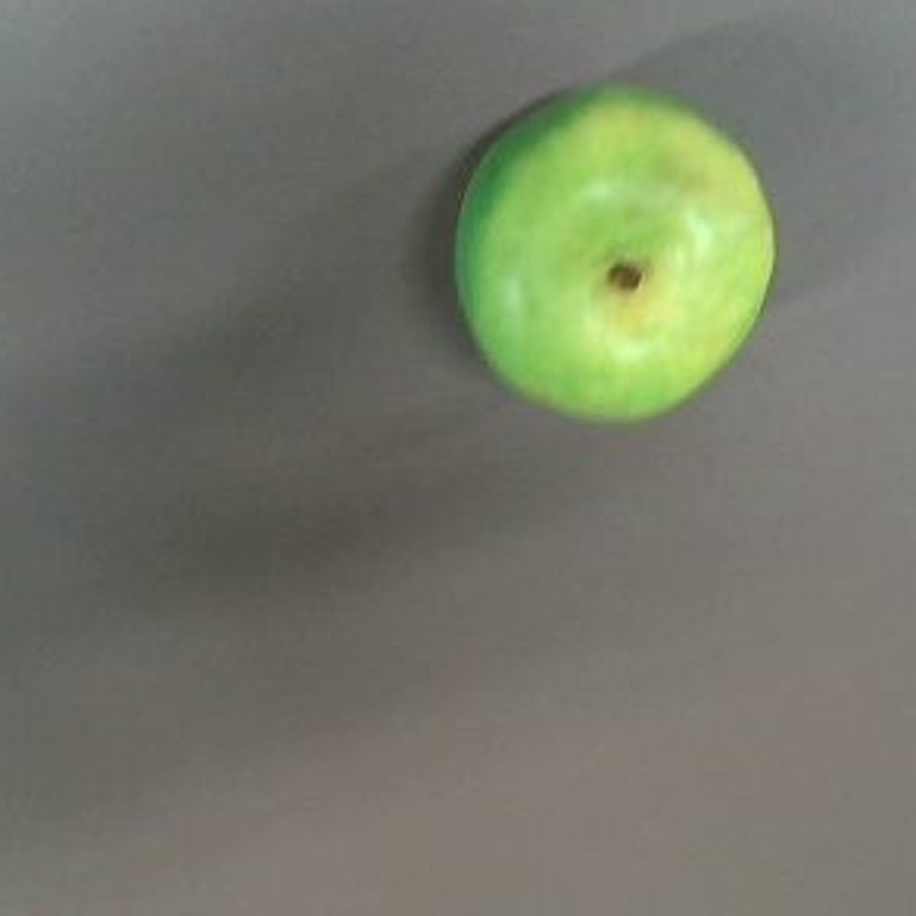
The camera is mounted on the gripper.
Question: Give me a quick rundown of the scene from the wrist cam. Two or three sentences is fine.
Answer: A single green apple sits on a plain grey surface, toward the upper right of the view. Soft shadows stretch across the surface around it. No other objects or gripper fingers are visible.

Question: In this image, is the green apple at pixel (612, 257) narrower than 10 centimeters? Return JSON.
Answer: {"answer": true}

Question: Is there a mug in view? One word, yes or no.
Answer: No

